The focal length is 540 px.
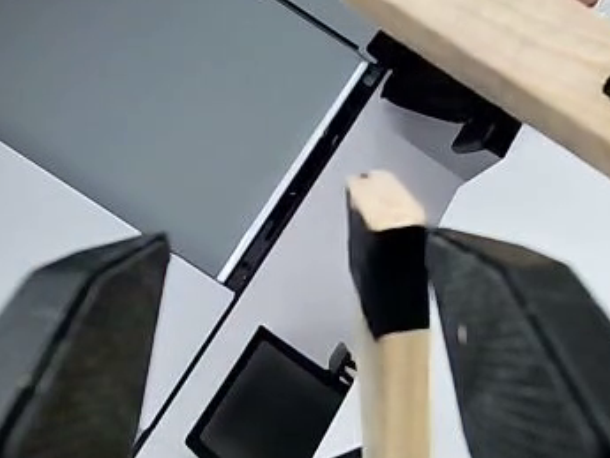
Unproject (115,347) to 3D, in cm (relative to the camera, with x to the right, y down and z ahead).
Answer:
(-2.6, 1.7, 7.3)

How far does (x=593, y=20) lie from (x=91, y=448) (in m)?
0.18

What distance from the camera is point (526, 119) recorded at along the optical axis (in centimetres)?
17.8

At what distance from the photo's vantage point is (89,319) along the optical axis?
6.7cm

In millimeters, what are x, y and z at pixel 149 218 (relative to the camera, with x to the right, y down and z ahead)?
(-498, -34, 1686)

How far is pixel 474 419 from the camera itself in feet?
0.28

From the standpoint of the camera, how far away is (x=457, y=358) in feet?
0.30

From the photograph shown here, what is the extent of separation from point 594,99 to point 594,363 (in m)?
0.13

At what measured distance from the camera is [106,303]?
0.234 ft

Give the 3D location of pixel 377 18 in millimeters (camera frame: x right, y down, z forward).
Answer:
(24, -71, 184)

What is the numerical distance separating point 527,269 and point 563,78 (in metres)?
0.12

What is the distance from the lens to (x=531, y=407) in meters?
0.07

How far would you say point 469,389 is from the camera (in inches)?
3.36

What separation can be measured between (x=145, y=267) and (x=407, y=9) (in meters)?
0.13

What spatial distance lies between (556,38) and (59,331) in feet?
0.55

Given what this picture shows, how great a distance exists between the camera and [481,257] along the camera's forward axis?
81 mm

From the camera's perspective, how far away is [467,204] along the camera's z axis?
76.1 cm
